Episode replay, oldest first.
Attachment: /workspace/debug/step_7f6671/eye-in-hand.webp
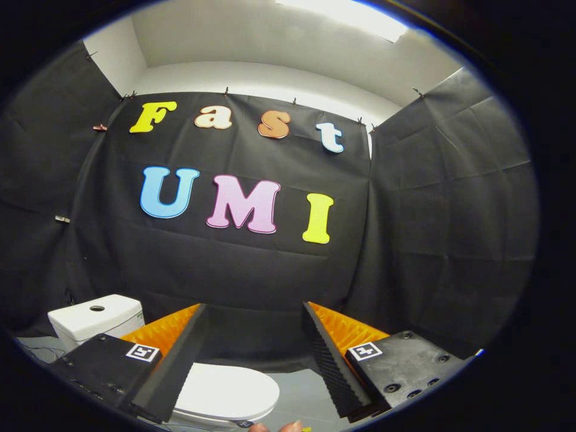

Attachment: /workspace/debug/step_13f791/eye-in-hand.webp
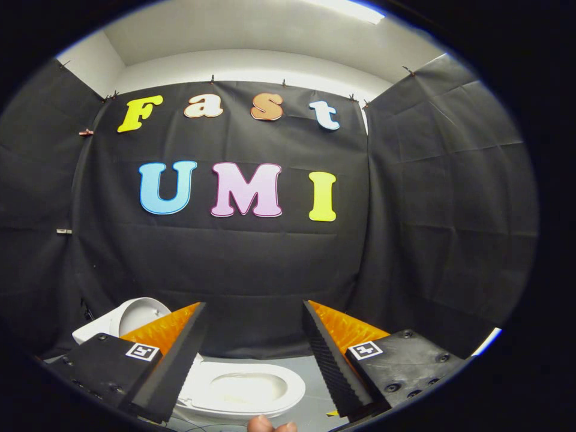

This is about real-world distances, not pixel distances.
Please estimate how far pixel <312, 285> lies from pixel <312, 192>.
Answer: 58.2 cm
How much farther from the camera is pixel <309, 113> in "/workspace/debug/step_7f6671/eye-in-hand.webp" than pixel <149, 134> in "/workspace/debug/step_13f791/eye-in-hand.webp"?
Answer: 39.3 cm
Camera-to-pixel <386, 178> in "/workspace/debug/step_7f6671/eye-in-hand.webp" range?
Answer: 110.5 cm
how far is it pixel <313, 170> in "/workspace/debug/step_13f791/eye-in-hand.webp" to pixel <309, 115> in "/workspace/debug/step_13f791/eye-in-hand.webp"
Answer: 46.5 cm
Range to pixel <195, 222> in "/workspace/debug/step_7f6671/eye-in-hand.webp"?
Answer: 89.9 cm
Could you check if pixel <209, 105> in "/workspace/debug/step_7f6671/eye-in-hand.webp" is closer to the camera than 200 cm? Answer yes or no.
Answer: Yes
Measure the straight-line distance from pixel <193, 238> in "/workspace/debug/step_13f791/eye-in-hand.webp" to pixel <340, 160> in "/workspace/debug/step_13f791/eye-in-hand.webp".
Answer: 97.1 cm
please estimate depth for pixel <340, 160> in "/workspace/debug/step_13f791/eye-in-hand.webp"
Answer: 112.4 cm
